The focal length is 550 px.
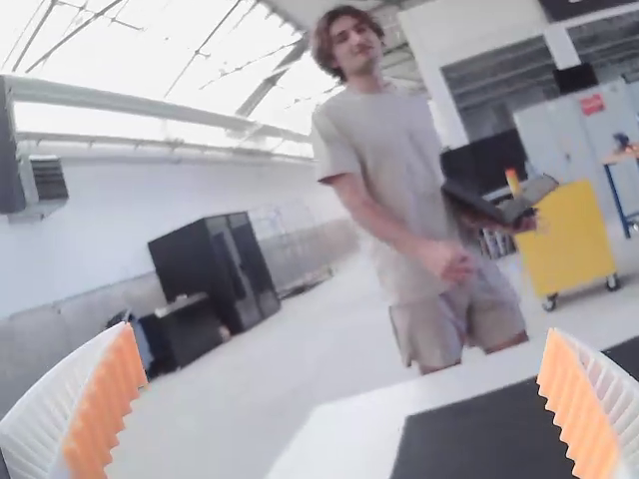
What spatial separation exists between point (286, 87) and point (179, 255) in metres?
3.34

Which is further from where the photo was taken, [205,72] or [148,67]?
[205,72]

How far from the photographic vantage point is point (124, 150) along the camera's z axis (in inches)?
235.08

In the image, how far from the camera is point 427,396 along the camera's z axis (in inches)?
40.15

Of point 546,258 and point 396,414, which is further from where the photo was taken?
point 546,258

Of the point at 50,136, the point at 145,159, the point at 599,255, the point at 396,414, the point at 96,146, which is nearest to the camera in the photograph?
the point at 396,414

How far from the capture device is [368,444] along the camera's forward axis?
0.88 metres

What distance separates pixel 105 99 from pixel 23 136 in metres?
1.00

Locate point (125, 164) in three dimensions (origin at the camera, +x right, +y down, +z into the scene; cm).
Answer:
(-258.6, -100.7, 598.3)

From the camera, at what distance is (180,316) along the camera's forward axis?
623.5 centimetres

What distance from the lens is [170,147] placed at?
6750 mm

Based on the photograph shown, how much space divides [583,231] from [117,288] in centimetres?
466.7

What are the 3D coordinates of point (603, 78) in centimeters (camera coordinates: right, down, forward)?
(333.3, -220.3, 603.2)

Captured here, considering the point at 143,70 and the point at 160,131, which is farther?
the point at 160,131

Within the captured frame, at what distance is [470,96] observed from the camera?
22.082 feet

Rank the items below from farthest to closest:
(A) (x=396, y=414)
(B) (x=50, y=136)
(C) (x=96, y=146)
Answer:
(C) (x=96, y=146) → (B) (x=50, y=136) → (A) (x=396, y=414)

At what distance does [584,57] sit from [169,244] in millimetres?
5741

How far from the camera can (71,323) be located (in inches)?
185.33

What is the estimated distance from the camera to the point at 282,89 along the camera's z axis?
822.5 centimetres

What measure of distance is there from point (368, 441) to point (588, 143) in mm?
6420

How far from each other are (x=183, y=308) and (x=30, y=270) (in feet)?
7.35

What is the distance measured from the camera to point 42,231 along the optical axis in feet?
15.19

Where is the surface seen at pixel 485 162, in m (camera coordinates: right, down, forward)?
(1.806, -1.117, 6.794)
